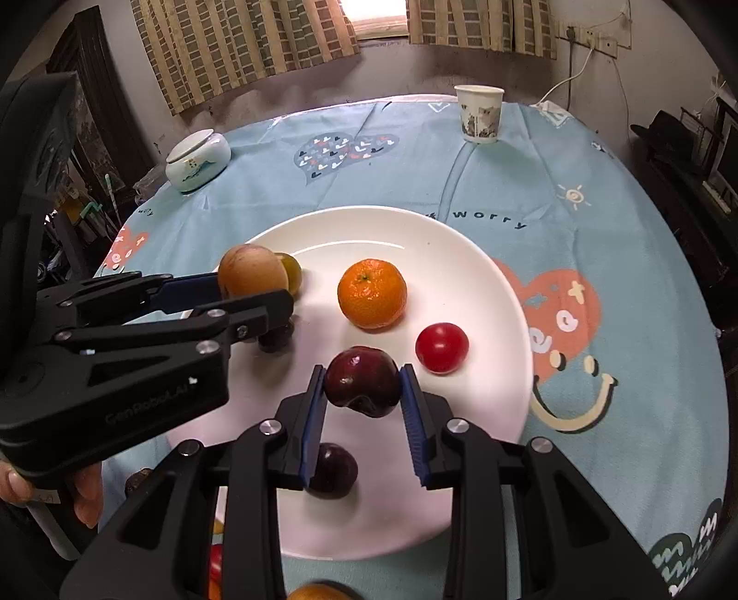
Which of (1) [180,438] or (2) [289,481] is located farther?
(1) [180,438]

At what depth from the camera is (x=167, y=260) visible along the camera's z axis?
316 mm

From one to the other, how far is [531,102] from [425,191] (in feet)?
2.990

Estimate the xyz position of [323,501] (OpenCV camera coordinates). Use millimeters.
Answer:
(-25, 118, 136)

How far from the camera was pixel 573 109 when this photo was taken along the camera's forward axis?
2.075 feet

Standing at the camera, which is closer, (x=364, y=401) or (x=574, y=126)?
(x=364, y=401)

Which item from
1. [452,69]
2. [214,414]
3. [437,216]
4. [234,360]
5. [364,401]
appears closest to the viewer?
[364,401]

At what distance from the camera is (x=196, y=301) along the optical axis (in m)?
0.140

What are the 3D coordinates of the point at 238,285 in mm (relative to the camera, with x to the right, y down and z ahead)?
(-70, -9, 146)

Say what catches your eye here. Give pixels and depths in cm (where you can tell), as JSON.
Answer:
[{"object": "tan fruit", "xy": [252, 276], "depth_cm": 14.8}, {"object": "orange", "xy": [371, 293], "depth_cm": 17.3}, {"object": "plum", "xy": [362, 382], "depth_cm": 10.3}, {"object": "red fruit", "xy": [442, 347], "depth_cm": 15.5}, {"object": "lidded jar", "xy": [197, 159], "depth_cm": 39.0}, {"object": "blue tabletop", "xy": [623, 259]}]

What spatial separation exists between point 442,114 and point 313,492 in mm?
536

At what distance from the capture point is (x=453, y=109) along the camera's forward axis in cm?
40.9

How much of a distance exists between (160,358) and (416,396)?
0.269ft

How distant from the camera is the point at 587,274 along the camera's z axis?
185 mm

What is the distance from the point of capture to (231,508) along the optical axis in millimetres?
44

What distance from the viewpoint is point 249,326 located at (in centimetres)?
11.0

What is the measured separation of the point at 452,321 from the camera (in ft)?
0.617

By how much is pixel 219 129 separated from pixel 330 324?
133.3cm
